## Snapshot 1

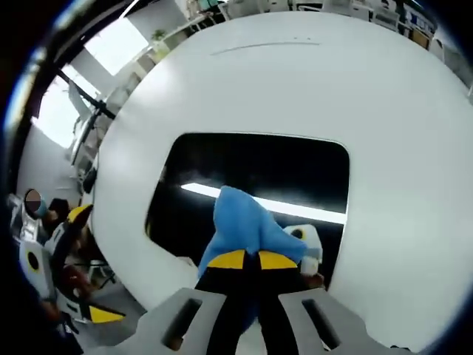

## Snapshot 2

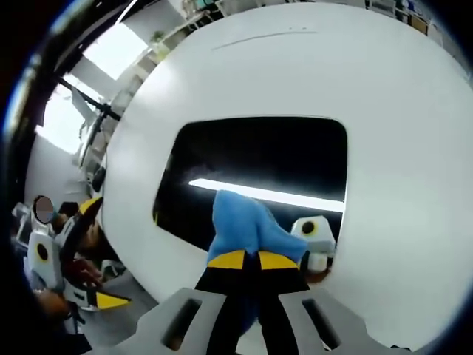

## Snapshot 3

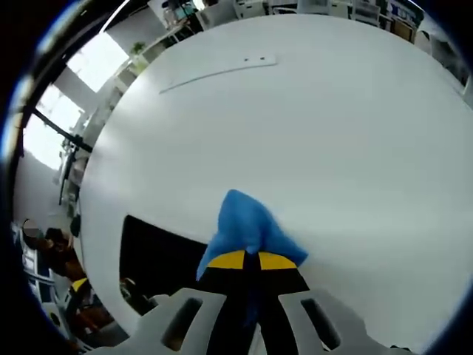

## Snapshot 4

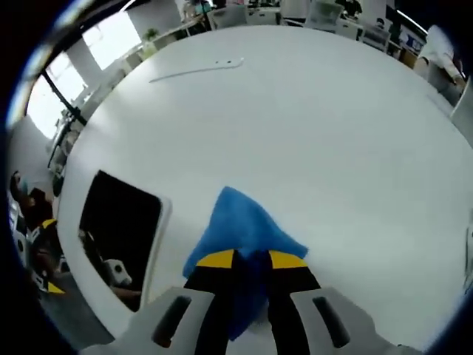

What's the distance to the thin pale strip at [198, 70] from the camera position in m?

Approx. 0.294 meters.

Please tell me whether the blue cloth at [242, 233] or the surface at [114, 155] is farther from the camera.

The surface at [114, 155].

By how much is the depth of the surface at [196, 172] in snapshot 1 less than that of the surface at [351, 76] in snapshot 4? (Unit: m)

0.042 meters.

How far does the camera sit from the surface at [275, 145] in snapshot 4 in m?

Approx. 0.170 meters.

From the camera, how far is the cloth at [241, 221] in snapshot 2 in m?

Approx. 0.115 meters.

